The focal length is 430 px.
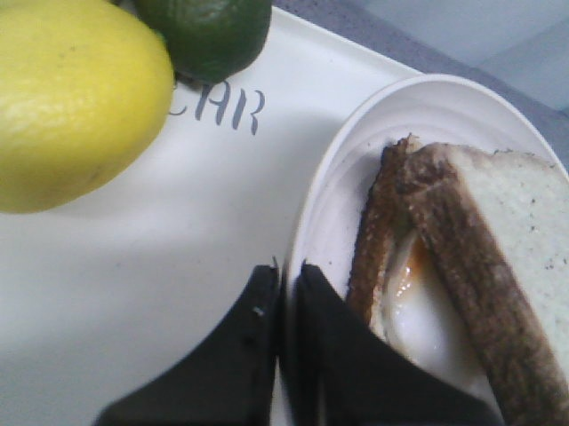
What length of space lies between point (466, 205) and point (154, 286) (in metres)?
0.13

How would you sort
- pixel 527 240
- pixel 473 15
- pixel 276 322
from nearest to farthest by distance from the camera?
pixel 276 322 → pixel 527 240 → pixel 473 15

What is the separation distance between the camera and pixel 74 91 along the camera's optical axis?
0.435 ft

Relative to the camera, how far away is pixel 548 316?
13.8 centimetres

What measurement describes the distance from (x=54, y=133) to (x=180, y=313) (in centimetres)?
9.4

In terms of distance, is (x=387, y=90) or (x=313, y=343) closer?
(x=313, y=343)

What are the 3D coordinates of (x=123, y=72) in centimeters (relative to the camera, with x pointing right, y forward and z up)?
(-5.3, 14.3, 3.9)

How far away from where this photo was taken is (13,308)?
6.09 inches

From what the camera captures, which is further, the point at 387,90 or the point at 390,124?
the point at 390,124

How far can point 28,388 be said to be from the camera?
0.15m

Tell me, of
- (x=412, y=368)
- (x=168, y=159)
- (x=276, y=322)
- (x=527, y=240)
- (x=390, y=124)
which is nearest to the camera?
(x=412, y=368)

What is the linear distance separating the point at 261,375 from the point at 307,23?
10.35 inches

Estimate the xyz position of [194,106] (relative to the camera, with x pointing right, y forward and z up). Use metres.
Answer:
(-0.048, 0.229, 0.046)

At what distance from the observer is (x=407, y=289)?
16.5cm

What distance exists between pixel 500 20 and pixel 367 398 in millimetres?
449

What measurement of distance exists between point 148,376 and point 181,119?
0.12 meters

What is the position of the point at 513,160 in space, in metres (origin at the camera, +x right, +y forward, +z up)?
(0.087, 0.168, 0.013)

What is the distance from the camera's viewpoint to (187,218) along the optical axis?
0.20 metres

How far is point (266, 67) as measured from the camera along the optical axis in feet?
0.89

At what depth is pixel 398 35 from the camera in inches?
15.91

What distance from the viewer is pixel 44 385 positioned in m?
0.15

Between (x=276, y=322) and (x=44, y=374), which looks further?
(x=44, y=374)

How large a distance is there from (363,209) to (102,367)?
0.12m
